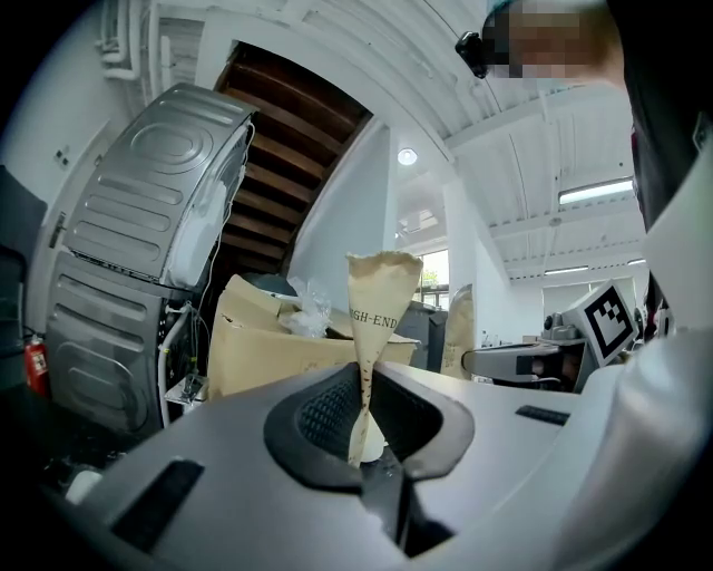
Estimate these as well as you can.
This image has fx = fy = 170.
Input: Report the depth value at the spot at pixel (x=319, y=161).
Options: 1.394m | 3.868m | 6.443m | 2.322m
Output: 1.394m
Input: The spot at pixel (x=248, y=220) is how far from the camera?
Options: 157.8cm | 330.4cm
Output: 157.8cm
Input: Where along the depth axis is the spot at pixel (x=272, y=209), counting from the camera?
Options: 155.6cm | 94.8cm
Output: 155.6cm
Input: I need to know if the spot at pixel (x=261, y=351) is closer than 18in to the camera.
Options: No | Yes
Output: Yes
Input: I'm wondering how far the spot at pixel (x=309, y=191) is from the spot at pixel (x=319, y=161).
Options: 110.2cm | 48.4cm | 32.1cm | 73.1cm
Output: 32.1cm
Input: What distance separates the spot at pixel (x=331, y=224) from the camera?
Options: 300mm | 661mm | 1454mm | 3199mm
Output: 1454mm
